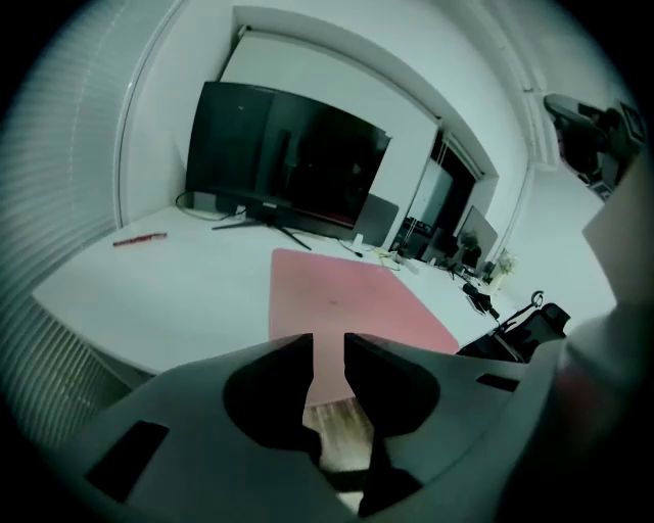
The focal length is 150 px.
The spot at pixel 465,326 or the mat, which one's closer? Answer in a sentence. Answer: Comparing the mat and the spot at pixel 465,326, the smaller distance from the camera belongs to the mat.
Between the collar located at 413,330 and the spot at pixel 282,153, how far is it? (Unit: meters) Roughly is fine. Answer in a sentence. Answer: I can't spot any collar.
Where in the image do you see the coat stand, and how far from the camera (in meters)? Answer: I don't see any coat stand in this image.
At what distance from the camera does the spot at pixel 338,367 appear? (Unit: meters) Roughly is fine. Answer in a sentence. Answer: The camera sees the spot at pixel 338,367 at a depth of 0.20 m.
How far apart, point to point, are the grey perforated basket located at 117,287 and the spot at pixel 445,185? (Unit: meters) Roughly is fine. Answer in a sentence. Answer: I can't spot any grey perforated basket.
